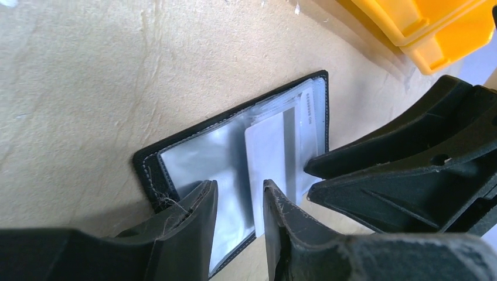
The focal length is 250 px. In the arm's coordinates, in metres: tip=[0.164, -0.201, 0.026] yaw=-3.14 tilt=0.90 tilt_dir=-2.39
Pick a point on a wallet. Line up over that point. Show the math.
Wallet: at (254, 144)
Spot straight below the gripper: (223, 177)
Error right in the image: about 0.023 m
Error up in the image: about 0.018 m
Image right, in the arm's axes = (cos(yaw), sin(yaw)) = (cos(-3.14), sin(-3.14)) = (-1.000, -0.002)
Image up, in the arm's axes = (-sin(yaw), cos(yaw)) = (0.002, -1.000)
Move = error right * image right + error up * image up = 0.023 * (-1.000, -0.002) + 0.018 * (0.002, -1.000) = (-0.023, -0.018) m
Target = tip + move = (0.164, -0.201) + (-0.023, -0.018) = (0.141, -0.219) m
Length of the move = sqrt((-0.023)^2 + (-0.018)^2) = 0.029 m
Lined up already (within 0.02 m)? 0.029 >= 0.02, so no
